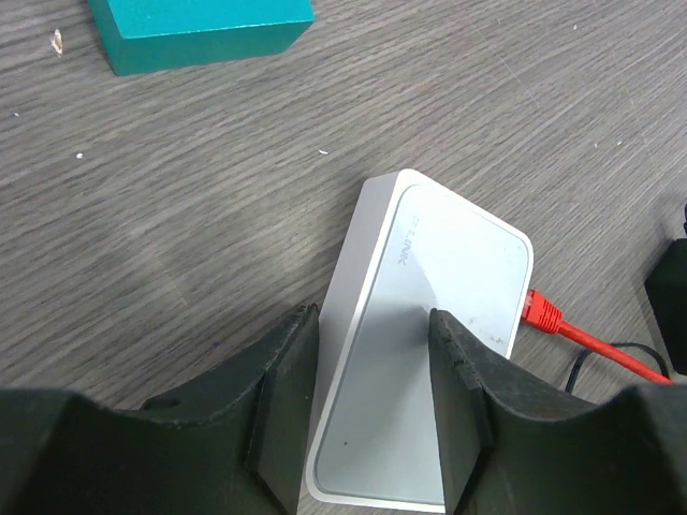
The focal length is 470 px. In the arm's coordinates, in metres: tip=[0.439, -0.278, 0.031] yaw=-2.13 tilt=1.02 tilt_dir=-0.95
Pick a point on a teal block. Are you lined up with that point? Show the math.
Teal block: pixel (162, 34)
Where the gripper would land, going straight down: (370, 315)
Offset right in the image ≈ -0.064 m
Offset up in the image ≈ 0.068 m
Image right, in the arm's axes = (cos(yaw), sin(yaw)) = (cos(-2.13), sin(-2.13)) = (-0.531, -0.848)
Image up, in the arm's axes = (-sin(yaw), cos(yaw)) = (0.848, -0.531)
Move = offset right * image right + offset up * image up = -0.064 * (-0.531, -0.848) + 0.068 * (0.848, -0.531) = (0.092, 0.018) m
Target = tip + move = (0.439, -0.278) + (0.092, 0.018) = (0.531, -0.260) m
Length of the move = sqrt(0.092^2 + 0.018^2) = 0.094 m
Lined up (within 0.02 m)? 0.094 >= 0.02, so no
